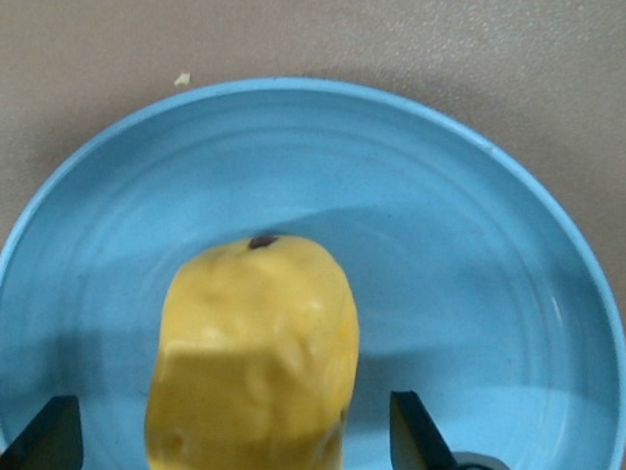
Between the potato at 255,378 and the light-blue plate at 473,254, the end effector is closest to the potato.
